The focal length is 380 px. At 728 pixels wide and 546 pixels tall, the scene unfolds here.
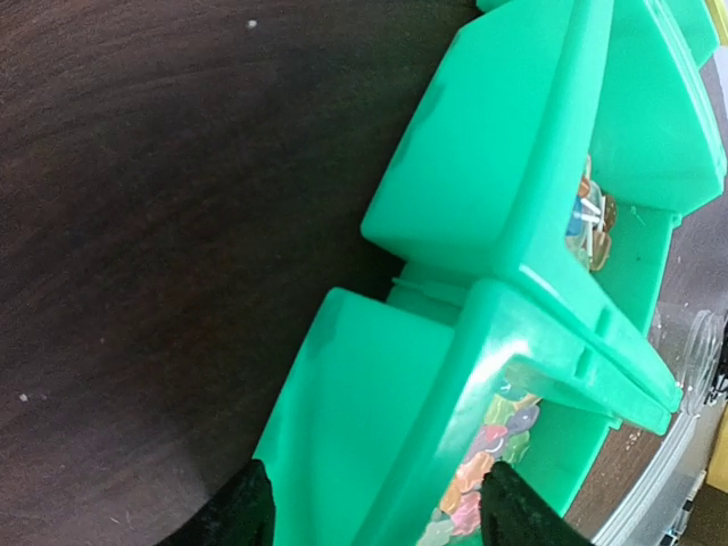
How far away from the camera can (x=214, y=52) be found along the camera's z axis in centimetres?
10.0

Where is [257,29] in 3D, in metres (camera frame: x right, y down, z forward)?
(-0.039, -0.085, 0.104)

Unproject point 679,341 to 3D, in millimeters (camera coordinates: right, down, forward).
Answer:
(223, 42, 216)

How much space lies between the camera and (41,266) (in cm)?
8.5

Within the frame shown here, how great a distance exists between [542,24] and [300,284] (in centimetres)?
11.1

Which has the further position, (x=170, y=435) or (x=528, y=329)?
(x=170, y=435)

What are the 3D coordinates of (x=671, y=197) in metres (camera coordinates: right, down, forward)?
(0.160, -0.047, 0.159)

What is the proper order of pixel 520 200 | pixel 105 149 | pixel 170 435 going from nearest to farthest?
pixel 520 200, pixel 105 149, pixel 170 435

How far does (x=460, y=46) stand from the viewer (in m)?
0.126

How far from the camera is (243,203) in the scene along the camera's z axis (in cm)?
11.3

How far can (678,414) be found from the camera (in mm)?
382

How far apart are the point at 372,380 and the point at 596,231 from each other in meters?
0.153

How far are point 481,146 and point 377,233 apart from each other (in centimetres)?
4.5

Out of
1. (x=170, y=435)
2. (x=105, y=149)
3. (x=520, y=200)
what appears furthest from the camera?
(x=170, y=435)

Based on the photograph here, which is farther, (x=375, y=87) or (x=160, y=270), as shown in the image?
(x=375, y=87)

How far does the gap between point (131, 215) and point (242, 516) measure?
8.8 centimetres

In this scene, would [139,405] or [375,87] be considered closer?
[139,405]

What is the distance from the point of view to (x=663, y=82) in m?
0.104

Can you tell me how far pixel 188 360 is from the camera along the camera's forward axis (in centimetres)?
11.1

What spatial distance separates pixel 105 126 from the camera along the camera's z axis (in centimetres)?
8.8

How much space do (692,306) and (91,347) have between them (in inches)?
20.27

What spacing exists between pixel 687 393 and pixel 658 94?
21.1 cm

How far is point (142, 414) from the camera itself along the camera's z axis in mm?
105
